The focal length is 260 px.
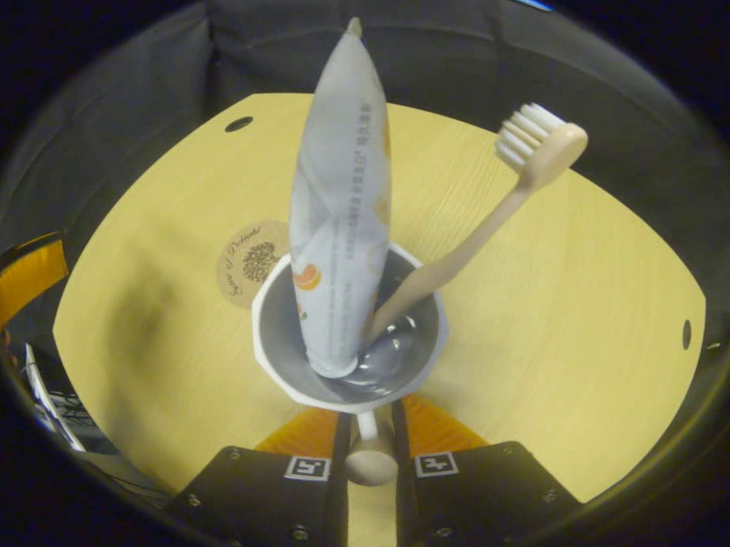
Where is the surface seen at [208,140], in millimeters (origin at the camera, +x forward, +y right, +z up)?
(370, -291, 298)

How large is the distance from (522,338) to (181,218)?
1.319ft

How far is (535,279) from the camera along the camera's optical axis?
197 mm

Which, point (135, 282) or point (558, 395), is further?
point (135, 282)

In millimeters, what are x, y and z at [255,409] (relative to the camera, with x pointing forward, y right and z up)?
(165, -86, -119)

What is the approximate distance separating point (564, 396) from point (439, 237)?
0.640 ft

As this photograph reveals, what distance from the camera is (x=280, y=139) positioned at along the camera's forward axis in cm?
32.7

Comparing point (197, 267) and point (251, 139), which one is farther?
point (251, 139)

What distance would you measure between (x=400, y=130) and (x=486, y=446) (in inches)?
15.14

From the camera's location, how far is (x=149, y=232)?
275mm

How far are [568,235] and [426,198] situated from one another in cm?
16.1

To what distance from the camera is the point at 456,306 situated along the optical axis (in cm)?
19.5

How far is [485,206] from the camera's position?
0.239 m

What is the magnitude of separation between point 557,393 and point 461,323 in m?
0.112

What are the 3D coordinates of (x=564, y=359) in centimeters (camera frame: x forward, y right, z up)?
(16.0, 16.8, -7.6)

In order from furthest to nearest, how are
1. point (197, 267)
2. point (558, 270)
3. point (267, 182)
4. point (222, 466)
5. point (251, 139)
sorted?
point (251, 139) > point (267, 182) > point (197, 267) > point (558, 270) > point (222, 466)

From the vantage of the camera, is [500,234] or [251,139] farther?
[251,139]

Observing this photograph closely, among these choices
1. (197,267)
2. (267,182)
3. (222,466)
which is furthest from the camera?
(267,182)

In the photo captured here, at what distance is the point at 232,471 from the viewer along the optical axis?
51 millimetres

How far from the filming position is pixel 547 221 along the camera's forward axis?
0.738 ft

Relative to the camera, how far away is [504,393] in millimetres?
157

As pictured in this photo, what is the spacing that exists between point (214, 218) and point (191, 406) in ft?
0.757

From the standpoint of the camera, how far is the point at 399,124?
12.66 inches
